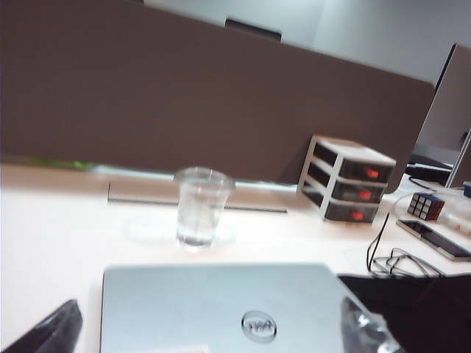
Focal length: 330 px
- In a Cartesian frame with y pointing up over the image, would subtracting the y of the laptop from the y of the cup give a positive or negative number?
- positive
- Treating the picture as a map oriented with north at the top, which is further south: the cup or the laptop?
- the laptop
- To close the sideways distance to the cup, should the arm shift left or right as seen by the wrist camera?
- left
